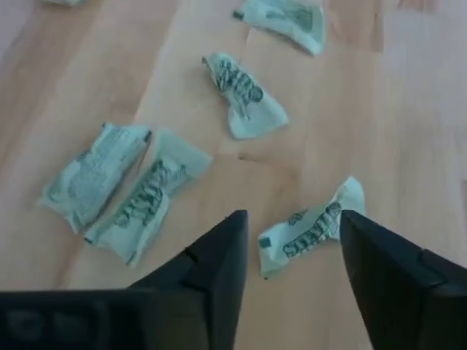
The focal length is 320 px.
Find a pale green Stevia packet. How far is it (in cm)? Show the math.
Position in the image: (77, 192)
Edge pixels: (61, 214), (129, 126)
Apparent size = sqrt((129 - 61)^2 + (214 - 126)^2) = 111 px
Real size ≈ 4.7 cm
Depth = focal length * real size / apparent size = 320 * 4.7 / 111 = 13.5 cm
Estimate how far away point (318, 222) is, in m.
0.139
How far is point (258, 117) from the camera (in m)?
0.167
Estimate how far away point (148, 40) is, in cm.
18.3
